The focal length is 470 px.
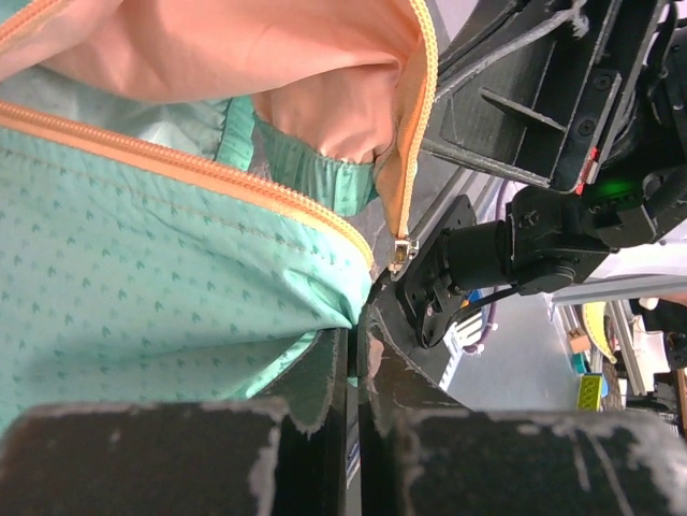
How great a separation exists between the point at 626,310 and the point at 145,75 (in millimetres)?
1308

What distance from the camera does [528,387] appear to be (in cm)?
59.7

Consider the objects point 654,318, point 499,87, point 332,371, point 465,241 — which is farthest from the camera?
point 654,318

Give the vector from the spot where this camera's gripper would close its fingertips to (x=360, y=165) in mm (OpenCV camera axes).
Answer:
(2, -48, -2)

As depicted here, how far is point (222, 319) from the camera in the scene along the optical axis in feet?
0.439

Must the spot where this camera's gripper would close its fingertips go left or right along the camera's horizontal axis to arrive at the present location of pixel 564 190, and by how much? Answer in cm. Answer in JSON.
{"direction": "right", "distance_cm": 8.7}

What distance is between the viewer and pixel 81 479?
31 mm

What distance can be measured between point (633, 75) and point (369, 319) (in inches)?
6.11

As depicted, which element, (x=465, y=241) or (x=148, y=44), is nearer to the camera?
(x=148, y=44)

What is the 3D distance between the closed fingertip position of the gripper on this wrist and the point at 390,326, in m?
0.232

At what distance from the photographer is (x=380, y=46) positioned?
0.442ft

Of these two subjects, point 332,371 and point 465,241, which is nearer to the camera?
point 332,371

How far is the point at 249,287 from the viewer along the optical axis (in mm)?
131

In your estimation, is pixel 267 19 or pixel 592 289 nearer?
pixel 267 19

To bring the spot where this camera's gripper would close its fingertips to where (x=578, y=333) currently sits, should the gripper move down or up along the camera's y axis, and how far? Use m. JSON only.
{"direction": "down", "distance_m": 0.112}

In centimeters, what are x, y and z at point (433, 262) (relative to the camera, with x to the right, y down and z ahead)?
(8.5, 0.5, 43.7)

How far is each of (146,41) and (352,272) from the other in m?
0.098

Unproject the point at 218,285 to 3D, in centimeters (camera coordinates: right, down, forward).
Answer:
(-3.5, 0.8, 13.3)

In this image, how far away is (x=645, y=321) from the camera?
49.63 inches

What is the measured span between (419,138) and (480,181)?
483 mm

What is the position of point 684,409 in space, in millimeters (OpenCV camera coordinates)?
(2049, 907, 2681)

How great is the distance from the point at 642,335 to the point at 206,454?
1442mm

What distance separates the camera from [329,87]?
0.475 ft

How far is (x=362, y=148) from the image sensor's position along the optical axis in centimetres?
14.4

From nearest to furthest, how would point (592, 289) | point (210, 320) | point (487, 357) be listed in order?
point (210, 320) < point (487, 357) < point (592, 289)

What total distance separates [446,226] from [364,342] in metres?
0.380

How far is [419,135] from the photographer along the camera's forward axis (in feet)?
0.460
